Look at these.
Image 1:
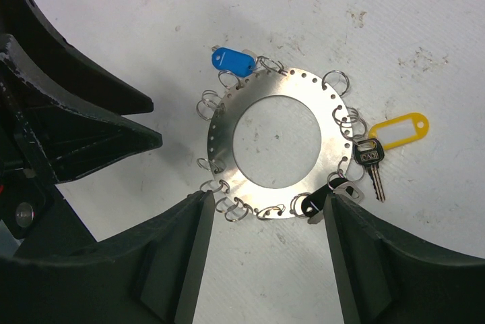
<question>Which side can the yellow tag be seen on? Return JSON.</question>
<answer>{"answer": "right"}</answer>
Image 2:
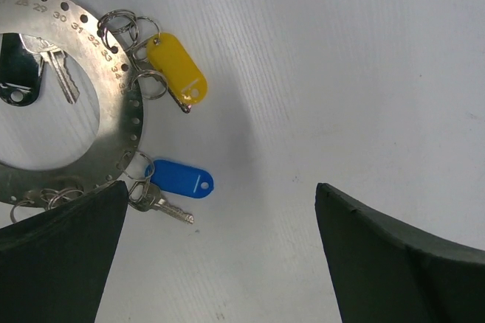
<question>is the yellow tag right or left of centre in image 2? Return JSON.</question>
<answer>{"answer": "left"}</answer>
